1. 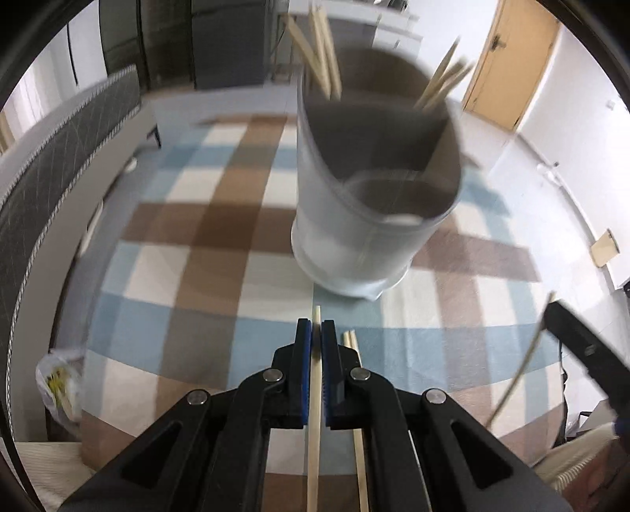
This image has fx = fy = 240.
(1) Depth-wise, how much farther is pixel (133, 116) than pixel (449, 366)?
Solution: 0.388 m behind.
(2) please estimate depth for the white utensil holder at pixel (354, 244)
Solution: About 0.158 m from the camera.
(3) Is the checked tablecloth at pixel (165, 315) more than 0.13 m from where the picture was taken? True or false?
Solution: true
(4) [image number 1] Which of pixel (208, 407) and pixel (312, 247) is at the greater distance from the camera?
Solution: Pixel (312, 247) lies farther out.
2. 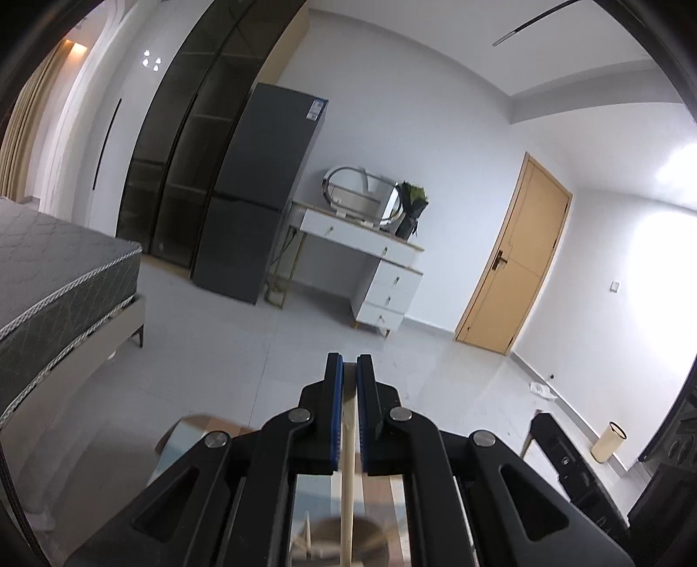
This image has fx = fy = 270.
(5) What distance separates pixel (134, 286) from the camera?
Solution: It's roughly 0.774 m from the lens.
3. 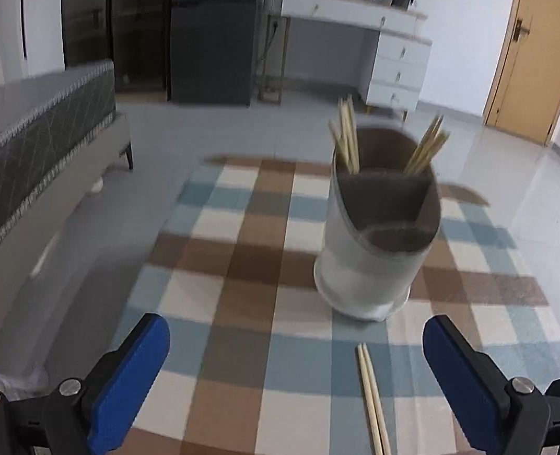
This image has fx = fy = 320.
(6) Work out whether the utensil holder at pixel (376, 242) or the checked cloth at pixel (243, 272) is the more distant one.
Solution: My answer is the checked cloth.
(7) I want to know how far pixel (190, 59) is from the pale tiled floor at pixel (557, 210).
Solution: Somewhere around 2.227 m.
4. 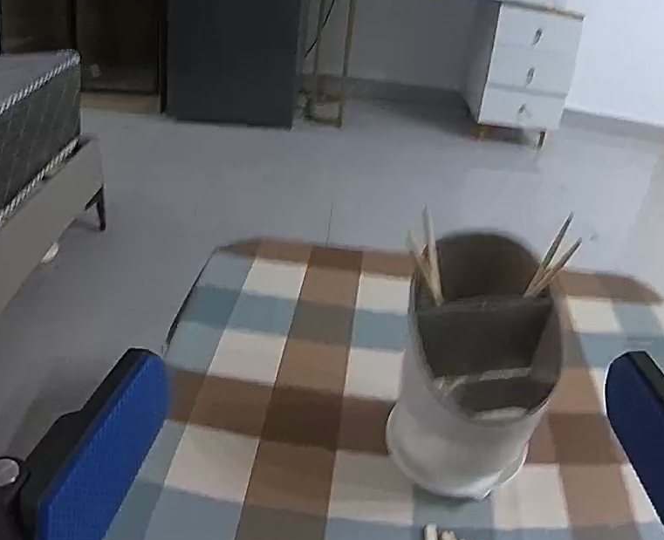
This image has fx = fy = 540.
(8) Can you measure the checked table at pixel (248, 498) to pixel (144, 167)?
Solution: Roughly 1.379 m.
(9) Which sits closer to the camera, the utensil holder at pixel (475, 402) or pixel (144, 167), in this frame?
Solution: The utensil holder at pixel (475, 402) sits closer.
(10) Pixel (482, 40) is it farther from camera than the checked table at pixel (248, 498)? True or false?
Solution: true
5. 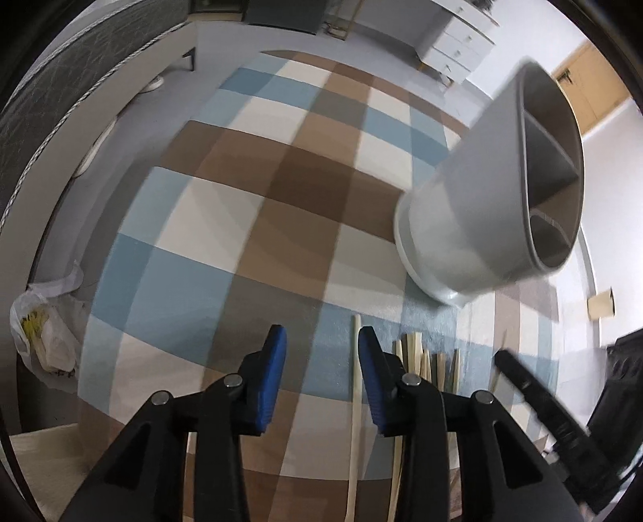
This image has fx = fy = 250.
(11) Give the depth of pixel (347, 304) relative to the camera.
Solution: Pixel (347, 304) sits about 0.171 m away.
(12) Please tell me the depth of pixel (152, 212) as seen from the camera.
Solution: Around 0.148 m.
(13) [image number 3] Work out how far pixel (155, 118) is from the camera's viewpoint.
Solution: I'd estimate 1.602 m.
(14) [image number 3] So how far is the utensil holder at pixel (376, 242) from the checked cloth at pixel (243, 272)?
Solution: I get 0.165 m.
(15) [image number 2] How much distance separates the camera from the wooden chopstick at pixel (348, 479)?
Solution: Approximately 0.109 m.
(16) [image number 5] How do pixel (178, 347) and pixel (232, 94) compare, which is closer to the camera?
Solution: Pixel (178, 347) is closer to the camera.
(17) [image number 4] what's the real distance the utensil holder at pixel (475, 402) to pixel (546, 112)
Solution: The distance is about 1.835 m.
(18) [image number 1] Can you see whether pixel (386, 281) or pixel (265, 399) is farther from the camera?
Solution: Pixel (386, 281) is further away.
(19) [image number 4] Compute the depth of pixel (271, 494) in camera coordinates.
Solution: Its depth is about 0.372 m.
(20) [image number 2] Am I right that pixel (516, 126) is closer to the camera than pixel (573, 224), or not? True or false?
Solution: true
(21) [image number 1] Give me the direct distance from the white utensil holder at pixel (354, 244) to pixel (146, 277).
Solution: It's about 0.206 m.
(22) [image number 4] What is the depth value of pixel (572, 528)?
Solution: I'd say 0.349 m.
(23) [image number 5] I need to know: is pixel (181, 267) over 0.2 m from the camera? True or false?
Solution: false
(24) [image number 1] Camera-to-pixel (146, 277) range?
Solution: That's 0.207 m.
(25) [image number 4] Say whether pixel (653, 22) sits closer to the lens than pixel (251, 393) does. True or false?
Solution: false
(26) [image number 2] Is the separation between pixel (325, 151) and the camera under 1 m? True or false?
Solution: false
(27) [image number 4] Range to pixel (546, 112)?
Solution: I'd say 1.871 m.
